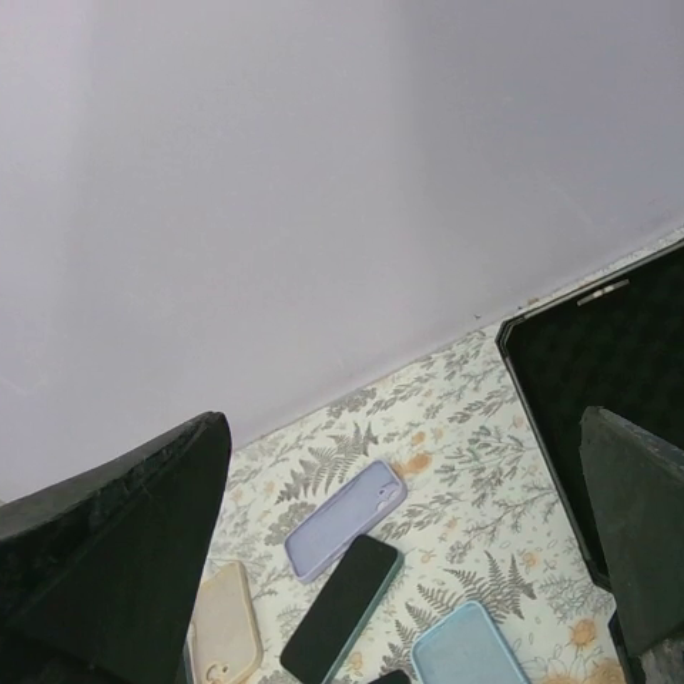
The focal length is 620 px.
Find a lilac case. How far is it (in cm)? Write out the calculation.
Position in the image: (372, 492)
Endpoints: (291, 565), (394, 474)
Apparent span = √((394 - 291)² + (565 - 474)²) = 137 px
Real span ≈ 15.1 cm
Depth = focal length · real span / apparent span = 620 · 15.1 / 137 = 68.3 cm
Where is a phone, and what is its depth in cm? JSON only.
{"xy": [352, 592], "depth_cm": 60.7}
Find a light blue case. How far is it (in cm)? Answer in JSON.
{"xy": [460, 651], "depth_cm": 50.6}
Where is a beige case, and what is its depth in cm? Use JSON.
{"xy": [221, 637], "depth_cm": 65.6}
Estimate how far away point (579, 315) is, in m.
0.459
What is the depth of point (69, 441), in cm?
92.1
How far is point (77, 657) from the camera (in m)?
0.082
